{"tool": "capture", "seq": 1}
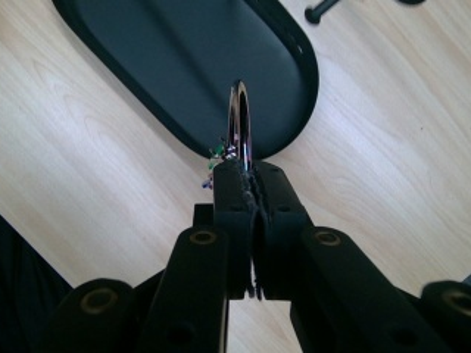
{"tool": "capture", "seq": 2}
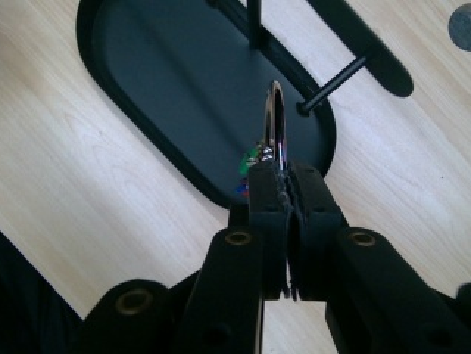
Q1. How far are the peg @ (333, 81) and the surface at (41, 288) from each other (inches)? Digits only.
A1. 15.9

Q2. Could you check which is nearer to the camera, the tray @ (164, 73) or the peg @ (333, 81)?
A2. peg

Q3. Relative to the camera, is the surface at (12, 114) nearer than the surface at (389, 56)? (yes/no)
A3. no

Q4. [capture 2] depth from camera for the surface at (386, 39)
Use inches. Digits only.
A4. 12.7

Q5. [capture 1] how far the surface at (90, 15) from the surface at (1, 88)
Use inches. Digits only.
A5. 4.7

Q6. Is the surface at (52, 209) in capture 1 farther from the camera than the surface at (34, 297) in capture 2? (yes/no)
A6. no

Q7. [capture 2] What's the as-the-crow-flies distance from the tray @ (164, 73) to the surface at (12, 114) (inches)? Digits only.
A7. 6.7

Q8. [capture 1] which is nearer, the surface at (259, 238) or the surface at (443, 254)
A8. surface at (259, 238)

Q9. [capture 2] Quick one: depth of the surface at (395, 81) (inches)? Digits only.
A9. 5.5

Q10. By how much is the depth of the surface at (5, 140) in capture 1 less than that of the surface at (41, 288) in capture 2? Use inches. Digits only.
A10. 2.7

